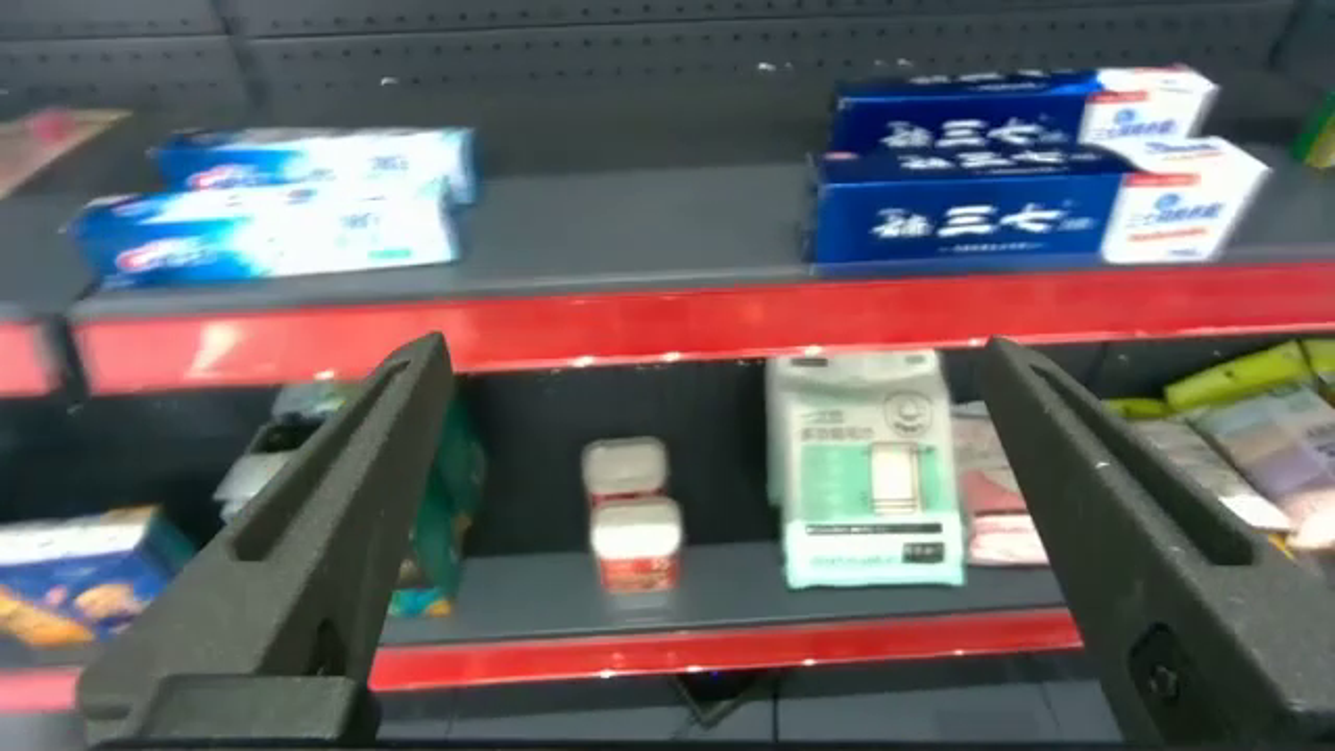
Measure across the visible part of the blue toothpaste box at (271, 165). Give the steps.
Real size ≈ 20.0 cm
Endpoints: (159, 165), (472, 165)
Size in pixels = 472 - 159 = 313 px
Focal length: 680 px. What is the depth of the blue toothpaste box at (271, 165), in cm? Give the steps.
Depth = focal length × real size / size in pixels = 680 × 20.0 / 313 = 43.5 cm
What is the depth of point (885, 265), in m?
0.371
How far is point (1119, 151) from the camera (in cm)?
36.1
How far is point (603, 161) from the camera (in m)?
0.478
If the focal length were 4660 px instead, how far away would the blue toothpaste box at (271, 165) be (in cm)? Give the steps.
Depth = focal length × real size / size in pixels = 4660 × 20.0 / 313 = 297.8 cm
